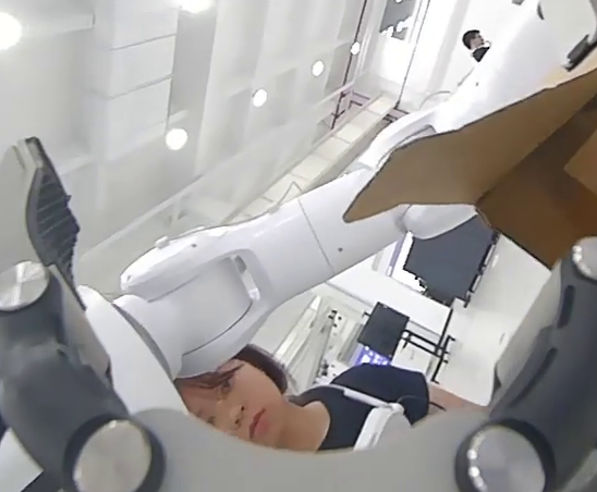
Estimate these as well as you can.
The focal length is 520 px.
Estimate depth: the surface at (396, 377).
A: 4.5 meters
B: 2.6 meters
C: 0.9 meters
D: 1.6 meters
C
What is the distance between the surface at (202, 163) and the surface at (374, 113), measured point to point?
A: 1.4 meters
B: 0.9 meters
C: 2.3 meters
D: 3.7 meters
C
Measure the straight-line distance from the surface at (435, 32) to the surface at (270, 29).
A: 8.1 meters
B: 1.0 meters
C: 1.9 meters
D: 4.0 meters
C
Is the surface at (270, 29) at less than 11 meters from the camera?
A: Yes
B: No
A
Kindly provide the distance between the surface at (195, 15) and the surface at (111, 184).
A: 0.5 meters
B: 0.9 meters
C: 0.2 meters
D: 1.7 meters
D
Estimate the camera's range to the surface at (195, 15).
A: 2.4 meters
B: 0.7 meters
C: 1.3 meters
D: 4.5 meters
D
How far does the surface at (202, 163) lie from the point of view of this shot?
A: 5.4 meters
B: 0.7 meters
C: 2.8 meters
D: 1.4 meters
A
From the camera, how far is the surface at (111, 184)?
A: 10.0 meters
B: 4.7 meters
B
